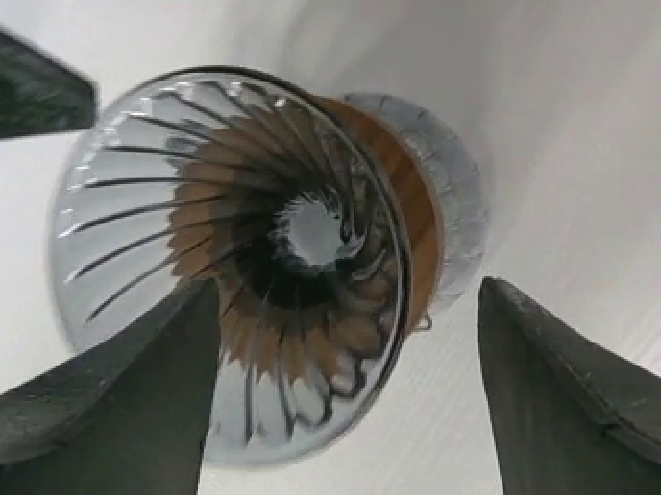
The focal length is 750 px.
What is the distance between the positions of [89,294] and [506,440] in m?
0.148

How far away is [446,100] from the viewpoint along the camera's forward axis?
33.5cm

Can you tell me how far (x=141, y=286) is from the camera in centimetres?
24.6

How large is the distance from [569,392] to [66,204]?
16.9cm

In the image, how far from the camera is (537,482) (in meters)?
0.103

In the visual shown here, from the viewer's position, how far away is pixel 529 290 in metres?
0.333

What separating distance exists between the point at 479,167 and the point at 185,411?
0.785 ft

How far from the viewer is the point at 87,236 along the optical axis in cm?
22.7

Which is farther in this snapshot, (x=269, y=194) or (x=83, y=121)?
(x=269, y=194)

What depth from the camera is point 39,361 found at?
43.4 cm

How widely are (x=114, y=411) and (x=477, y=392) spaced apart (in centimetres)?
27.9

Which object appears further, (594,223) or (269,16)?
(269,16)

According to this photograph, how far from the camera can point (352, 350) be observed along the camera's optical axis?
24.5 centimetres

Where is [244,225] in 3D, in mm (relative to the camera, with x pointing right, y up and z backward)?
(-30, 8, -265)

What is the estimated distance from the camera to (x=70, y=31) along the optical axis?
15.75 inches

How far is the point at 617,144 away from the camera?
0.312m

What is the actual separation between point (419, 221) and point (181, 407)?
0.135 meters

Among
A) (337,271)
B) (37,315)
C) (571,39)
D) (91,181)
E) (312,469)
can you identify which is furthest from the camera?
(37,315)

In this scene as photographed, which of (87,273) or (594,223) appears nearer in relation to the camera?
(87,273)

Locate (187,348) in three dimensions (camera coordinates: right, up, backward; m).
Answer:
(-0.023, -0.016, -0.122)

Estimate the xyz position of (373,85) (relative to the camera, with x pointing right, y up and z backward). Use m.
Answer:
(0.020, 0.076, -0.346)

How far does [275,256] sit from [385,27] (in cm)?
13.2

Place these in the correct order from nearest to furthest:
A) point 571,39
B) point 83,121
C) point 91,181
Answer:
1. point 83,121
2. point 91,181
3. point 571,39
